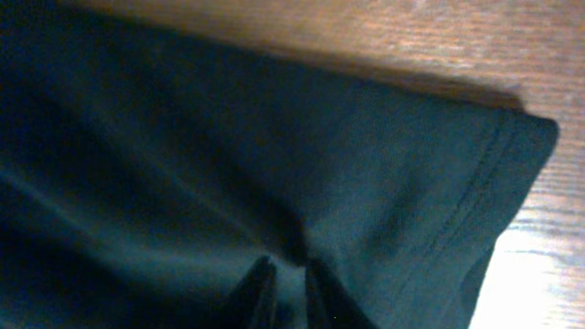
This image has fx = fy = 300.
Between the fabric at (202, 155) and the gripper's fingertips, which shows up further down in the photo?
The gripper's fingertips
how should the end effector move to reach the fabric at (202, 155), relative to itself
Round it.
Left by 3 cm, up by 3 cm, forward by 3 cm
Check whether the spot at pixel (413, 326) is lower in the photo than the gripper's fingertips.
Yes
